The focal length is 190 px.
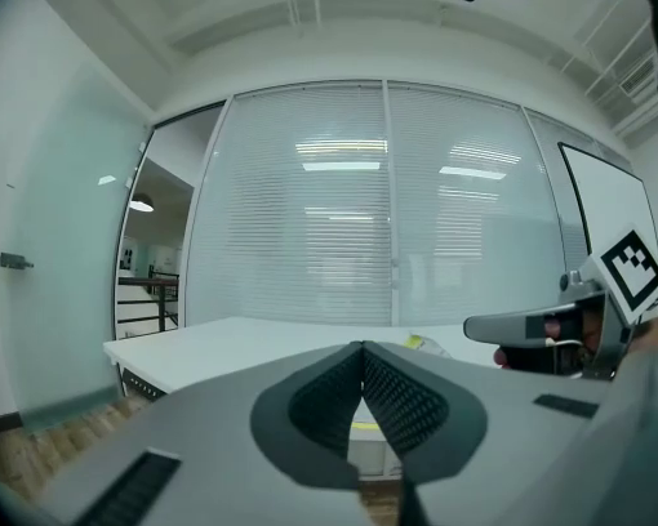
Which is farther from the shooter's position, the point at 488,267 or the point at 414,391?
the point at 488,267

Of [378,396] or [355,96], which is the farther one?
[355,96]

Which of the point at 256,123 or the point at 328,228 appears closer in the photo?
the point at 328,228

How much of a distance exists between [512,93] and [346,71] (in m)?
1.290

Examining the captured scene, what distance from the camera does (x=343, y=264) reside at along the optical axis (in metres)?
0.855

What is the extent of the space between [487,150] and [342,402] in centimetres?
131.5

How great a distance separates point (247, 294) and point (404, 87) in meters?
1.541

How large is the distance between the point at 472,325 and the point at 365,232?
0.728 metres

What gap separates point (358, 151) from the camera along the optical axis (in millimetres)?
902

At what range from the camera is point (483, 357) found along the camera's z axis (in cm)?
37.5

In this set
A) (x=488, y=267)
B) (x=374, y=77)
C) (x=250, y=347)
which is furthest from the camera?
(x=374, y=77)

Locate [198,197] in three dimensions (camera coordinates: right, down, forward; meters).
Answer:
(-0.773, -0.360, 1.012)

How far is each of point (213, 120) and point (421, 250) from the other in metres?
1.875

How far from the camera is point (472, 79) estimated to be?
2.642 feet

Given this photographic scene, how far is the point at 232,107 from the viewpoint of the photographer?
1095mm

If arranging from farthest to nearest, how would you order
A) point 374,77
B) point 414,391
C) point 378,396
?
point 374,77
point 378,396
point 414,391

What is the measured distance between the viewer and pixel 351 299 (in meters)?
0.833

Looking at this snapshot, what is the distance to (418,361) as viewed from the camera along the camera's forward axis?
0.079 meters

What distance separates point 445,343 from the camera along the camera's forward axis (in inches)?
20.52

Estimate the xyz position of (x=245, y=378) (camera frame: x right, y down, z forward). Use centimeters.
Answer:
(-3.4, 4.7, 7.2)

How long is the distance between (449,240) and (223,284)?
1103 mm

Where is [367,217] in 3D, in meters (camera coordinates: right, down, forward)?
(0.172, -0.210, 0.859)

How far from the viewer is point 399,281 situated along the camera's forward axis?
0.801 m
